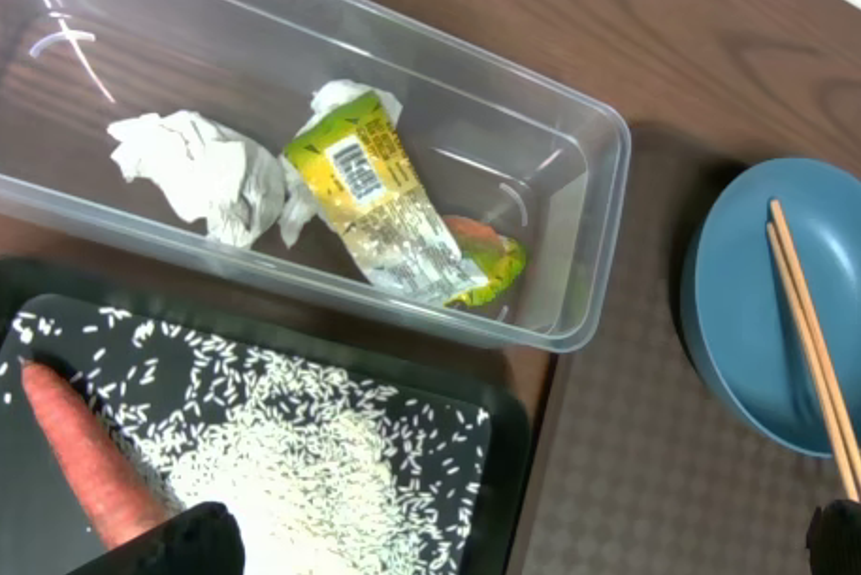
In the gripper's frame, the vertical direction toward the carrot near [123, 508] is down.
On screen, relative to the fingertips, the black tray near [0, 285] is higher.
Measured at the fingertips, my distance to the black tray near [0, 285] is 32 cm.
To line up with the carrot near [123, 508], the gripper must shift left.
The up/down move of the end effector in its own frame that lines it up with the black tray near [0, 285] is 4 cm down.
